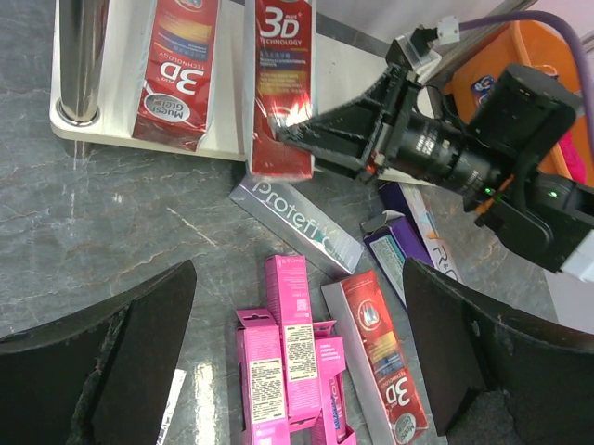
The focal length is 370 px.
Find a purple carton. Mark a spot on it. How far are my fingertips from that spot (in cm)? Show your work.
Where the fingertips would meet: at (298, 269), depth ≈ 14.9 cm
Purple carton: at (393, 241), depth ≈ 47.5 cm
Ahead = object depth − fingertip depth = 47.5 − 14.9 = 32.6 cm
Right of the fingertips ≈ 12.0 cm
Down from the fingertips ≈ 0.5 cm
Straight-line distance = √(ahead² + right² + down²) = √(32.6² + 12.0² + 0.5²) = 34.7 cm
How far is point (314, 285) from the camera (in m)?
0.443
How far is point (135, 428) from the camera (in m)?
0.097
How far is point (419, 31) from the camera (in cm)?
34.6
